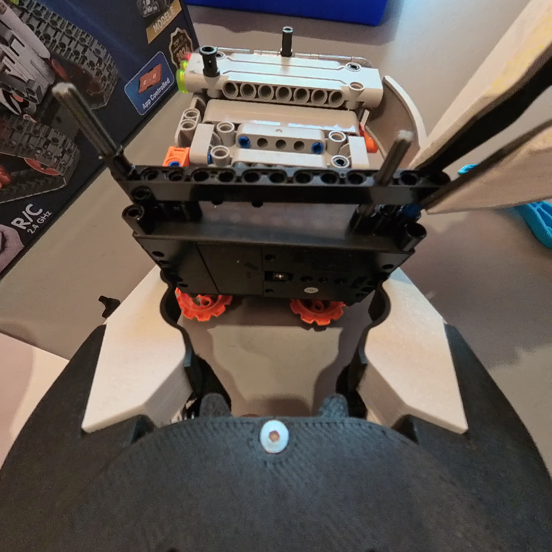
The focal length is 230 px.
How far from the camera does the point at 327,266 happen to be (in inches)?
3.82

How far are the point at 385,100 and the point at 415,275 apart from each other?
11.8 cm

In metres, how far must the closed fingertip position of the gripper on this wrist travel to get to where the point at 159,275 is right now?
0.071

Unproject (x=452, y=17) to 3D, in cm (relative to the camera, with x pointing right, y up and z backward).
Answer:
(18.5, 27.2, -24.3)

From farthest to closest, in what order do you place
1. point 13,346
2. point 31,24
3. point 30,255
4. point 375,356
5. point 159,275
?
point 30,255 > point 13,346 > point 31,24 > point 159,275 > point 375,356

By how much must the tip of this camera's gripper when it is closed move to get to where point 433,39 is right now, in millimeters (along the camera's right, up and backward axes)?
(161, 226, -85)

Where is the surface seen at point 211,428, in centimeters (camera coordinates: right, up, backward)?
(-1.4, -3.3, -5.0)

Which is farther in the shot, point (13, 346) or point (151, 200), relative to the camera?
point (13, 346)

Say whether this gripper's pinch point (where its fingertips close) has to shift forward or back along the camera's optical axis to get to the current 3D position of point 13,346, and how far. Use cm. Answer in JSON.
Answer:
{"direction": "forward", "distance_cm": 2.4}

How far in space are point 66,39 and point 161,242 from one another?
0.193m

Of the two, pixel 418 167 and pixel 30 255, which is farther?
pixel 30 255

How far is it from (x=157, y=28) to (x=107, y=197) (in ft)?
0.494

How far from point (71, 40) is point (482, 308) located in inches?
13.47

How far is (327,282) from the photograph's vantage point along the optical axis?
11.1 centimetres

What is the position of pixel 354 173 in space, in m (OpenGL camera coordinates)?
(0.024, 0.031, -0.071)

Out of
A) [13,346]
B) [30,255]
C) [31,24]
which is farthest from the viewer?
[30,255]

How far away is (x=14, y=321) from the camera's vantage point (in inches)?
7.27

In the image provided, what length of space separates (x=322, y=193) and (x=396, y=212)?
29mm

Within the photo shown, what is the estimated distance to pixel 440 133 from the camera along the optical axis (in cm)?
6.6

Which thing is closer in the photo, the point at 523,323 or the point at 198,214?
the point at 198,214

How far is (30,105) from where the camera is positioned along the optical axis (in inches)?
6.24

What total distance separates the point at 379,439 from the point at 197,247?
79mm

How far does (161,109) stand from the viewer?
0.236 m

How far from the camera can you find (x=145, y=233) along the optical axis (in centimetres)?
8.2

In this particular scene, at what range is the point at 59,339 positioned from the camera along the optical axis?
0.178 metres

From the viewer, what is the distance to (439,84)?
0.221 meters

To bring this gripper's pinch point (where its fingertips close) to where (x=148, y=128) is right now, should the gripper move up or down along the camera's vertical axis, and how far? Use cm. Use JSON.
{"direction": "up", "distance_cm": 13.1}
